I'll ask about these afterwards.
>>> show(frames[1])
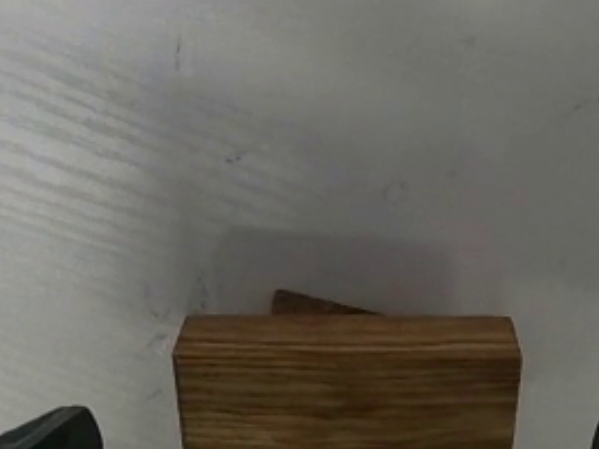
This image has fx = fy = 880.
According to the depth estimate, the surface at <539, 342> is 174 mm from the camera.
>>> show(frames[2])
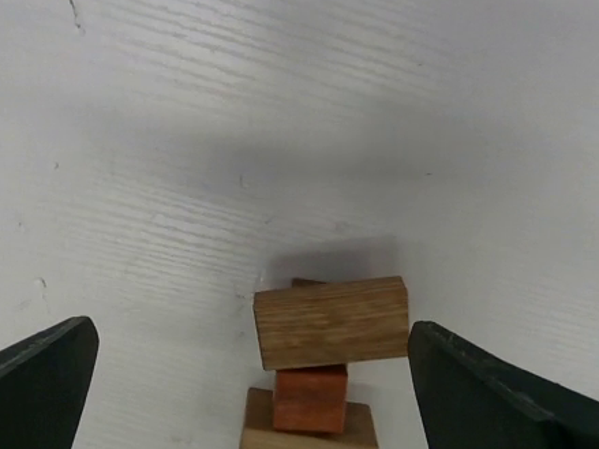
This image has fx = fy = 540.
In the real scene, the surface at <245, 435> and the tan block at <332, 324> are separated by 65 mm, point to point.
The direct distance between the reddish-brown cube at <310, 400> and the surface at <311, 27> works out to 144 mm.
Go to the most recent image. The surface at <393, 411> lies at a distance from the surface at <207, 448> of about 95 mm.
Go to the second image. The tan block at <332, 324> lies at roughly 204 mm from the camera.
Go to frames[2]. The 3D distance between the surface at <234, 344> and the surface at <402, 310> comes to 81 mm.
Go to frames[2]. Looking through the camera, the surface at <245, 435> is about 220 mm away.
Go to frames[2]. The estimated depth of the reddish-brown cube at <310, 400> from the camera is 215 mm.
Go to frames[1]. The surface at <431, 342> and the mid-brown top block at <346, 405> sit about 18 mm from each other.
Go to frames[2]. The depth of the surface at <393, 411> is 251 mm.
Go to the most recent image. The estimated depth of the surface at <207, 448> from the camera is 257 mm.
